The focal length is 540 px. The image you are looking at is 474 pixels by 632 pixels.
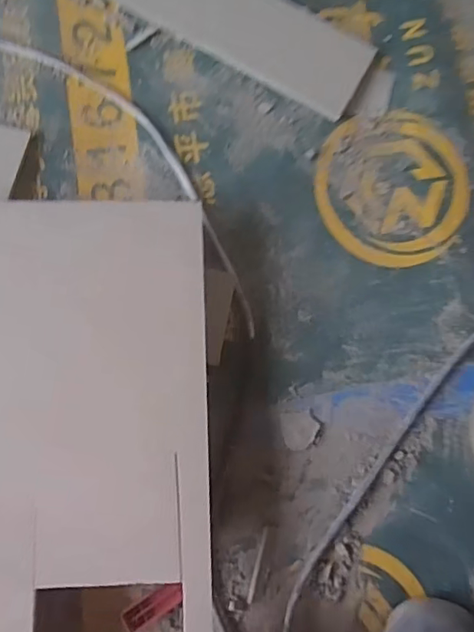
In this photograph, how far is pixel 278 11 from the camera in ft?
1.862

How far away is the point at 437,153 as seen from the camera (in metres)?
0.564

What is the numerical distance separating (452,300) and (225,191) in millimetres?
255

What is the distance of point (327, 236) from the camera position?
556 millimetres

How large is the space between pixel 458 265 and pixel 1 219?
46.0cm

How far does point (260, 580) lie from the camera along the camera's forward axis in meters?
0.516

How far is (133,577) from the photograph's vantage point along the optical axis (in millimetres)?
457

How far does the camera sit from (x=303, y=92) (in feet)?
1.841

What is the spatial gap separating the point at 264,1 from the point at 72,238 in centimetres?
33.7

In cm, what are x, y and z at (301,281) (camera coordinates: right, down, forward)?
(6.5, -3.6, 54.7)

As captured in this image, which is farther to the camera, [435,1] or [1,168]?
[435,1]

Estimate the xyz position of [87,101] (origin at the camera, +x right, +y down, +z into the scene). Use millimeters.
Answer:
(-157, -225, 536)

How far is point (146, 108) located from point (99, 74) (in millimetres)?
62

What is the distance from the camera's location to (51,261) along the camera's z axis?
0.508m

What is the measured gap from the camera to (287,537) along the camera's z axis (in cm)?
51.8

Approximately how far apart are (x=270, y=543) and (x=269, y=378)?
0.150 m

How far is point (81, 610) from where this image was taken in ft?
1.655

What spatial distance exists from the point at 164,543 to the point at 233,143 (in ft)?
1.262

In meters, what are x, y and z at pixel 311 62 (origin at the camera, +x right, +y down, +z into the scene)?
(0.081, -0.274, 0.565)

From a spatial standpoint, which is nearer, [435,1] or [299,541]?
[299,541]
